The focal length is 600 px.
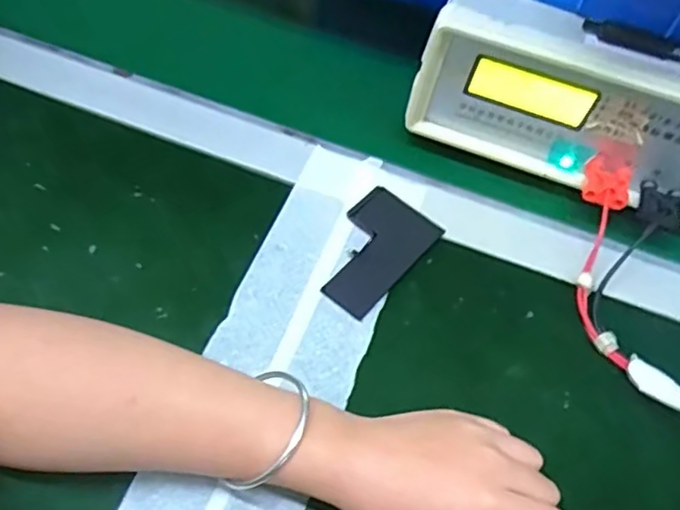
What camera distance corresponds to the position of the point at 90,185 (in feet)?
1.378

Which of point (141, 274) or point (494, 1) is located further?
point (494, 1)

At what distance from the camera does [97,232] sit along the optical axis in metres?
0.397

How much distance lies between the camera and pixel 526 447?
1.069 feet

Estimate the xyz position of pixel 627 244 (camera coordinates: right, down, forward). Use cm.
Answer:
(19.6, -0.5, 43.6)

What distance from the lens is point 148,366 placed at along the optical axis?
0.288 metres

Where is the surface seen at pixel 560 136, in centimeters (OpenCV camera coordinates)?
(15.2, -8.1, 45.1)

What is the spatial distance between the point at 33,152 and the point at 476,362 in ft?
1.121

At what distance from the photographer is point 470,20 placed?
415 mm

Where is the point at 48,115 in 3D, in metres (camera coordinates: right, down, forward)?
(-0.219, -0.104, 0.448)

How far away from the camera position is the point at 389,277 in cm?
40.8

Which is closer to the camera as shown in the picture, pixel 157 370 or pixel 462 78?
pixel 157 370

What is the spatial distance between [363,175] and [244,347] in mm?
171

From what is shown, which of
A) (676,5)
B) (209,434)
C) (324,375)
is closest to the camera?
(209,434)

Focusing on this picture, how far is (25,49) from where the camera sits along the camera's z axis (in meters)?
0.483

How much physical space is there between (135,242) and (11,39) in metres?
0.226

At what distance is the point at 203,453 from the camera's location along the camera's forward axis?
0.915 feet

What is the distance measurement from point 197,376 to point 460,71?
0.279 meters

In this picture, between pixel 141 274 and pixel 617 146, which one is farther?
pixel 617 146

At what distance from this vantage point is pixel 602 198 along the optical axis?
440 millimetres

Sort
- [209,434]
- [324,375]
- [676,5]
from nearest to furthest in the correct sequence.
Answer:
1. [209,434]
2. [324,375]
3. [676,5]

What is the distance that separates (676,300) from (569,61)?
177 millimetres

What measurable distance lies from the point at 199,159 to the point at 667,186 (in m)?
0.331
